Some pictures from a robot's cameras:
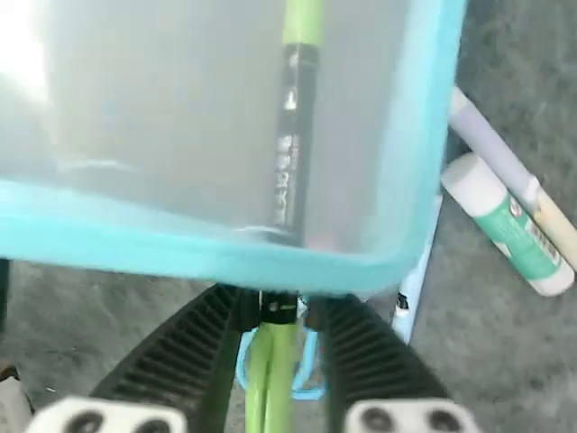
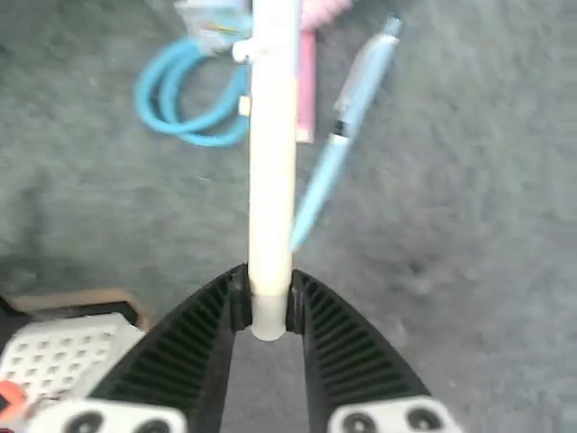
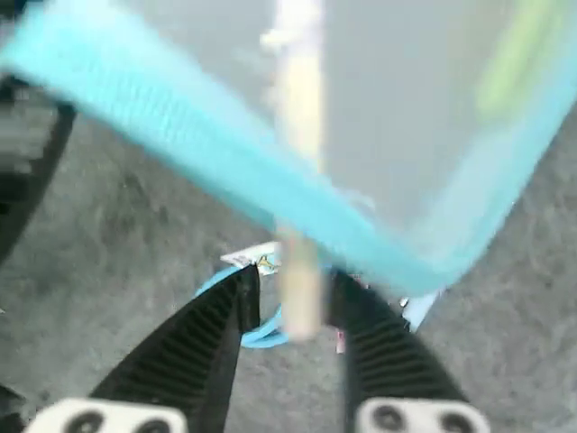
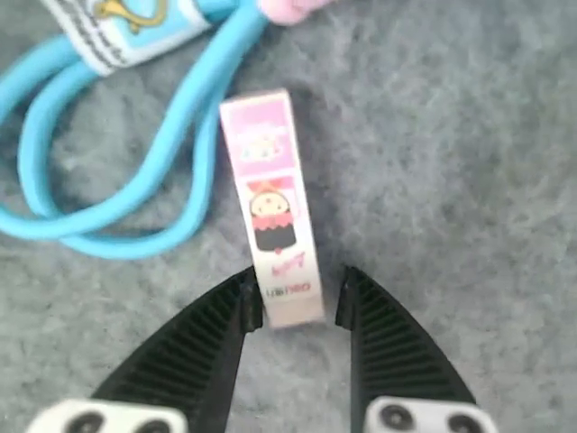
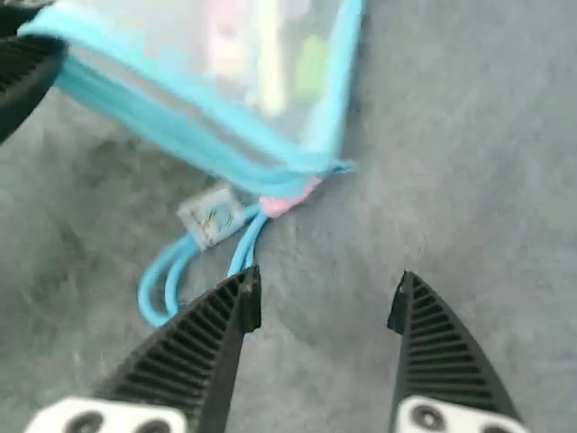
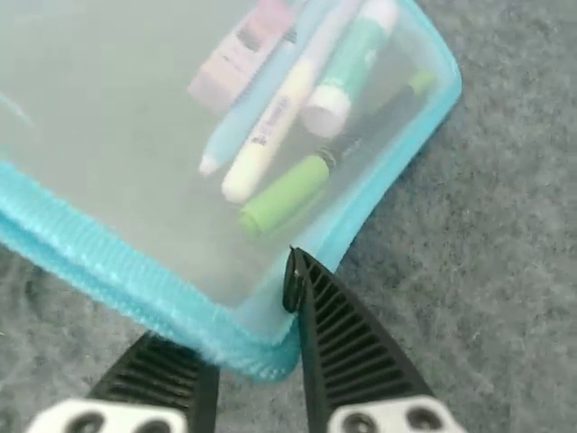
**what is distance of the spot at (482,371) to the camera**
0.193 meters

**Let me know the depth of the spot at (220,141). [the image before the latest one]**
0.198 meters

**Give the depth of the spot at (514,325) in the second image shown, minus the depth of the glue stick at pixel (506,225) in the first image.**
0.106 meters

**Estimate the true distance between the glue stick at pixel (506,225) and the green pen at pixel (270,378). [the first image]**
0.129 meters

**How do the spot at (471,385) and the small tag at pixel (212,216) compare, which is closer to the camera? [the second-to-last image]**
The spot at (471,385)

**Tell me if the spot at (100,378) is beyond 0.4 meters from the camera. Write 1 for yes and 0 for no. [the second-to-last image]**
0

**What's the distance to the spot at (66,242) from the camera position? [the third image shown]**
0.200 meters

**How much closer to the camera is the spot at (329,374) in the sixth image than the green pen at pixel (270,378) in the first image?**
0.046 meters

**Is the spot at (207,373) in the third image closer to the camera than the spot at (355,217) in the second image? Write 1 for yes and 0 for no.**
1

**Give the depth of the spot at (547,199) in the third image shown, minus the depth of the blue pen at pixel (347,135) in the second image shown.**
-0.047 meters

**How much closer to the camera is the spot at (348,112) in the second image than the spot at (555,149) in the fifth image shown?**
0.047 meters

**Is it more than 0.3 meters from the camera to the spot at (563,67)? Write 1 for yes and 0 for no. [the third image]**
0

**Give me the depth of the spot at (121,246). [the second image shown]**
0.231 meters

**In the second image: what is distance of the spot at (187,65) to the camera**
0.216 meters

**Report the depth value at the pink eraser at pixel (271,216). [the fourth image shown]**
0.102 meters

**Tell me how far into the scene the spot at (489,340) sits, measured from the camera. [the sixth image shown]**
0.197 meters

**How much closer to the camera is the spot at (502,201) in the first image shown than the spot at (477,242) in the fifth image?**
0.066 meters

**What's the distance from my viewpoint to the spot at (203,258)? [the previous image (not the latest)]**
0.226 meters

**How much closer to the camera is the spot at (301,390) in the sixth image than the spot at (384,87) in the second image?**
0.063 meters

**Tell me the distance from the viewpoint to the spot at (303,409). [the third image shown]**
0.245 meters

